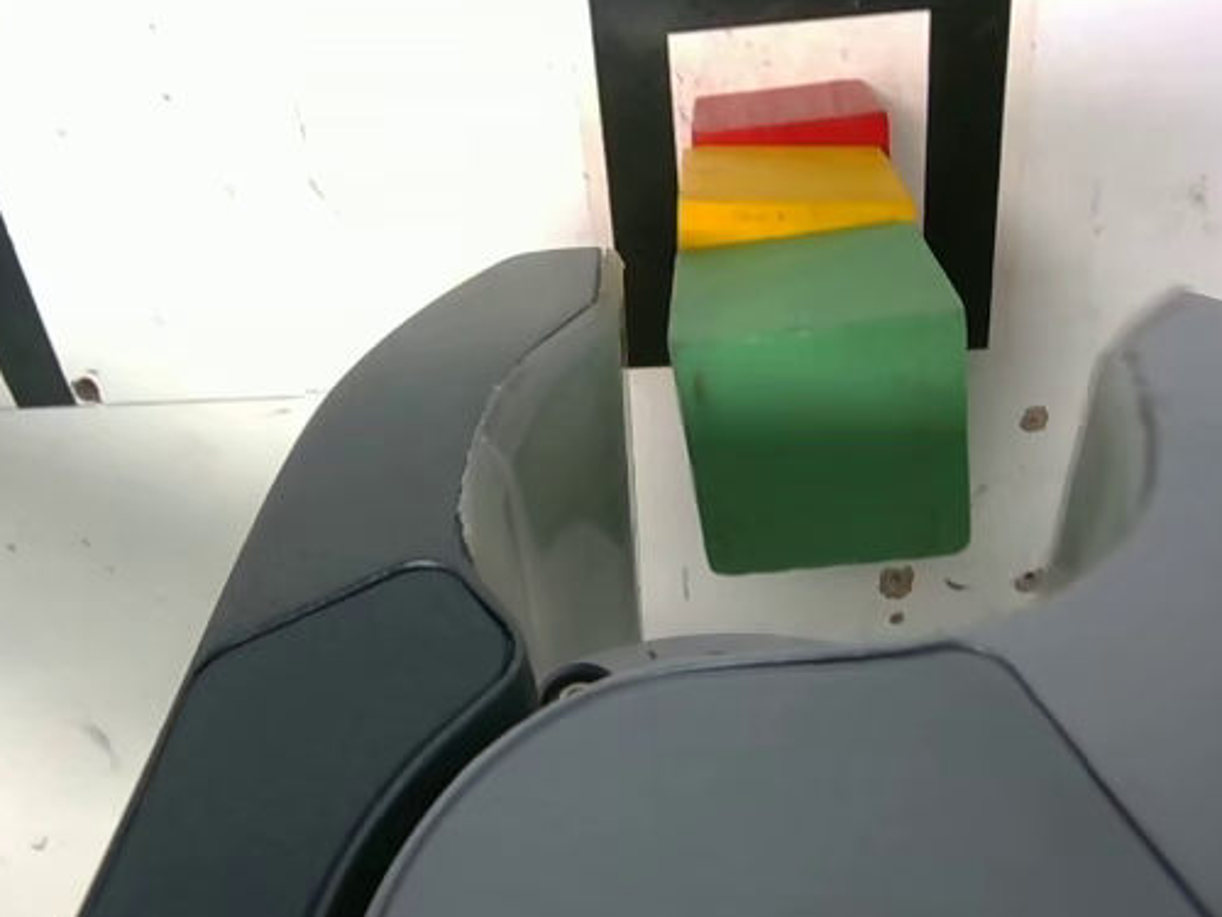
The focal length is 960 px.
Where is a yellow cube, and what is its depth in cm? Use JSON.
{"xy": [793, 196], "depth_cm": 17.0}
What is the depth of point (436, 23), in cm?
23.2
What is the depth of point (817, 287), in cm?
14.8
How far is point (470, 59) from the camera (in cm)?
23.5
